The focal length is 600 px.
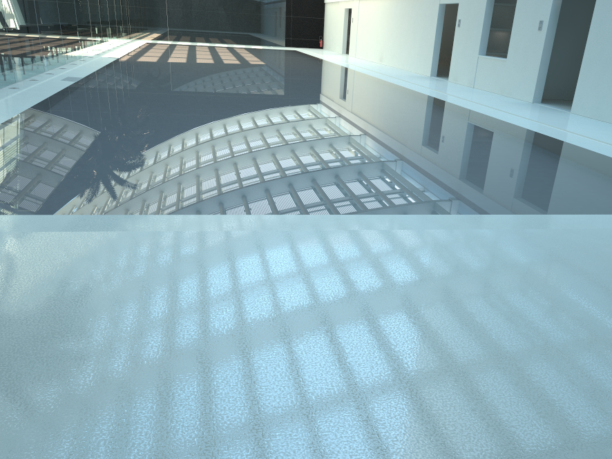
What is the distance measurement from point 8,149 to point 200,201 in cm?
314

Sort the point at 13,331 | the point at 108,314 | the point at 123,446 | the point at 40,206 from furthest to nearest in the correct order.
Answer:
the point at 40,206, the point at 108,314, the point at 13,331, the point at 123,446

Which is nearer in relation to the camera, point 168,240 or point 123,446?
point 123,446

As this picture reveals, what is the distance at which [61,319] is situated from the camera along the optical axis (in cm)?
320

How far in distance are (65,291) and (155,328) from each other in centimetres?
75

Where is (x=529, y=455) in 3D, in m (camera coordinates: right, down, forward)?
(0.88, 0.88, 2.22)

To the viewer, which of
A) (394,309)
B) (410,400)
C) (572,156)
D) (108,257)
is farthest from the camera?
(572,156)

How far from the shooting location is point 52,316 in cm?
323

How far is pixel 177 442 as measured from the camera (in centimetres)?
223

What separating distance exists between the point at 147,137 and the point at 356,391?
6.82 metres

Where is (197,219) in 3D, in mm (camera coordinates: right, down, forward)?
(-899, -75, 5149)

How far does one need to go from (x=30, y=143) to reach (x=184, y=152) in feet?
6.25

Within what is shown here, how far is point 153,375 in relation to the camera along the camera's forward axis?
2.69 metres

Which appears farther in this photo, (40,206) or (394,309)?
(40,206)

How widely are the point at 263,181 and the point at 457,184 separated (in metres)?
2.16

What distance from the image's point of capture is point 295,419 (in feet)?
7.88

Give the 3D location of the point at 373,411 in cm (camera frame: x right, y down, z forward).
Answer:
(29, 77, 248)

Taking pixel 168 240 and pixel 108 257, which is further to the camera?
pixel 168 240

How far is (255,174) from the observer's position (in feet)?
22.5

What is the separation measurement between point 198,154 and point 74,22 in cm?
1565

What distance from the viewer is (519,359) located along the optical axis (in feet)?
9.72

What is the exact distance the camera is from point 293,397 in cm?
255

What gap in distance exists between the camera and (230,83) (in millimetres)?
16775
